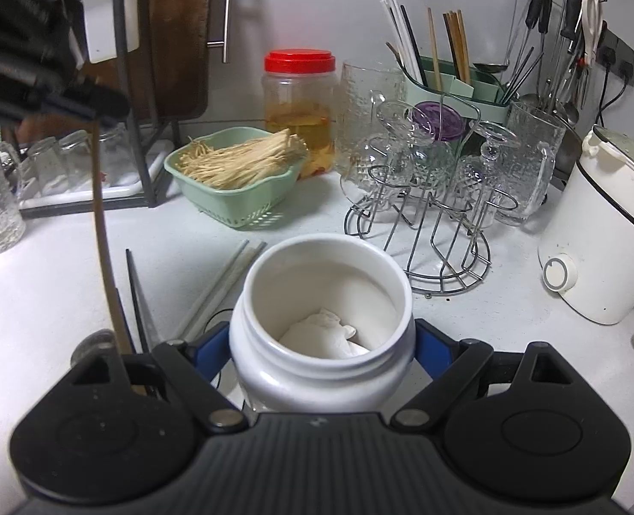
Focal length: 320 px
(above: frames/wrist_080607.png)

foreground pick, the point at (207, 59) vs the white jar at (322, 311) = the white jar at (322, 311)
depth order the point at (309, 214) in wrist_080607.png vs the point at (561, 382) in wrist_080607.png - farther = the point at (309, 214) in wrist_080607.png
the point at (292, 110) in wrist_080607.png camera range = 14.1 in
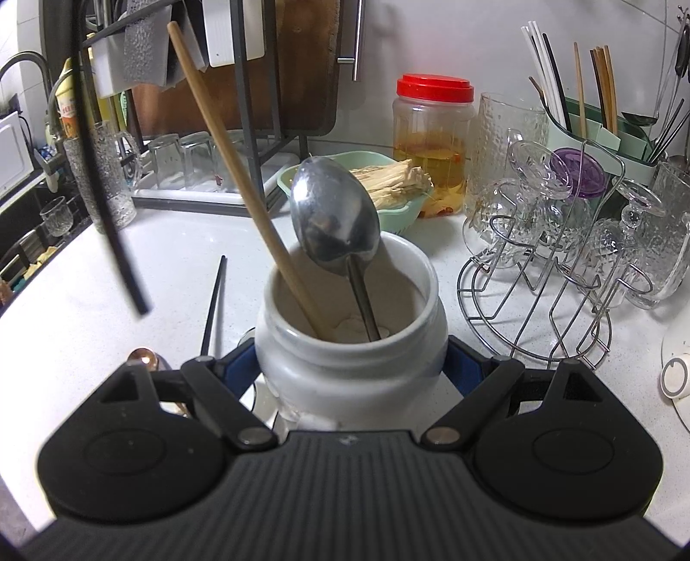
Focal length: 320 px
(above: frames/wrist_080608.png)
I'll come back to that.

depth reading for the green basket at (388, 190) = 10.6 in
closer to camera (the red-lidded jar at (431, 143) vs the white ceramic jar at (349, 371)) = the white ceramic jar
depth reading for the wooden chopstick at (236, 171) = 3.8 in
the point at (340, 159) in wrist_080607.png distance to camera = 16.7 in
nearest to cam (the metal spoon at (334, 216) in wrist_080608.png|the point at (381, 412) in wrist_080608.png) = the point at (381, 412) in wrist_080608.png
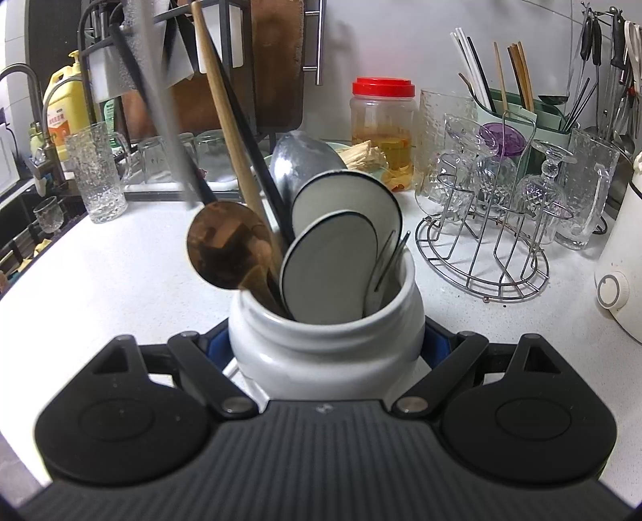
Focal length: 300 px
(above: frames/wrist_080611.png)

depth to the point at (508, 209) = 11.4 in
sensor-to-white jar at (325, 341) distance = 3.0 in
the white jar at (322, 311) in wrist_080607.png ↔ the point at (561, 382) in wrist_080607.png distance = 4.4 in
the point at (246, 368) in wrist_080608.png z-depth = 4.2 in
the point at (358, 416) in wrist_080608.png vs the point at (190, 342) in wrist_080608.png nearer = the point at (358, 416) in wrist_080608.png
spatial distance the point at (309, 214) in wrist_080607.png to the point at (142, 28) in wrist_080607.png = 12.4 in
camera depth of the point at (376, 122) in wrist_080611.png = 15.1 in
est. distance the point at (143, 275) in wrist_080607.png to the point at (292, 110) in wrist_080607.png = 10.1 in
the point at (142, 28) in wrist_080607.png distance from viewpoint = 10.2 in
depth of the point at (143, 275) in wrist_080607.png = 11.0 in
